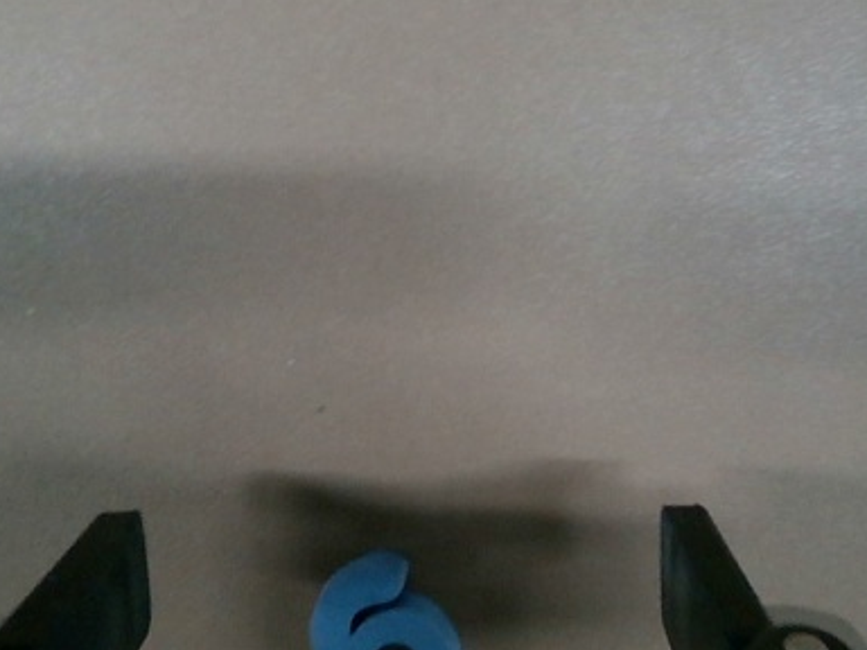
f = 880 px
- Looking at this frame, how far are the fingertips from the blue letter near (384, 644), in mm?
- approx. 25 mm
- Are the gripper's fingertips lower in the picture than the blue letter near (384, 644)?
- no
